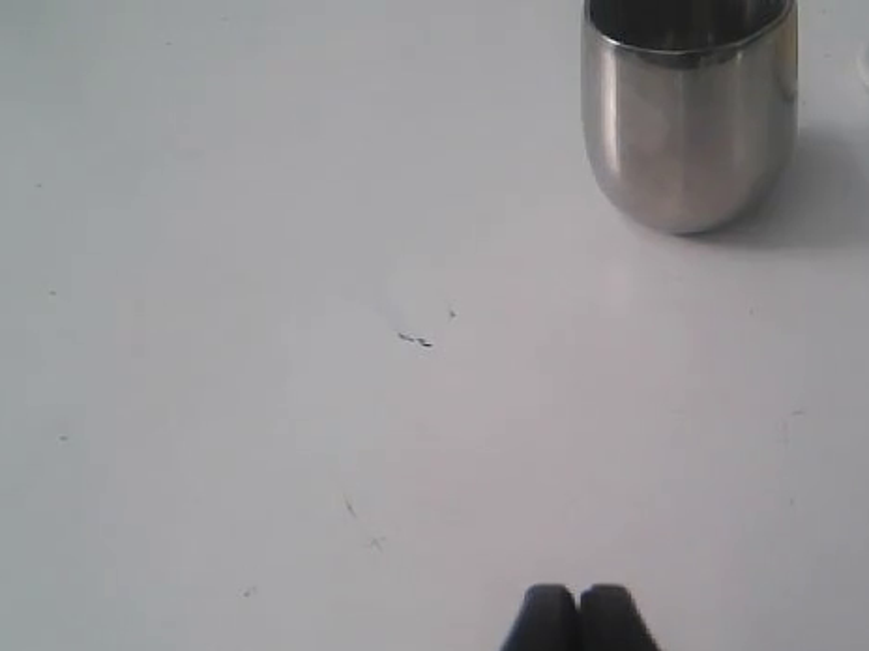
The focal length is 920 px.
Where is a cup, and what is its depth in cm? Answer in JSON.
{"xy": [688, 79], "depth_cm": 28.2}
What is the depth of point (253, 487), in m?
0.281
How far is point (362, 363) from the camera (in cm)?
31.3
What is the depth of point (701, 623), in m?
0.237
